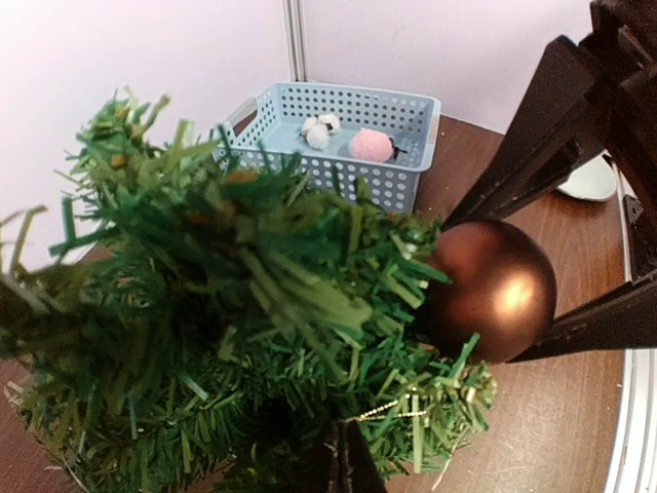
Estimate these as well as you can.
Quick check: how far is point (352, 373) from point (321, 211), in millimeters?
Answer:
47 mm
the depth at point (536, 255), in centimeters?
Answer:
9 cm
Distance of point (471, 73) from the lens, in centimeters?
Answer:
58 cm
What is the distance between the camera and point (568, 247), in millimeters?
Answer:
397 mm
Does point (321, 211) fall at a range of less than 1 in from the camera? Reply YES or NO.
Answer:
NO
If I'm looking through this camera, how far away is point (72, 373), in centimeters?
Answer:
5 cm
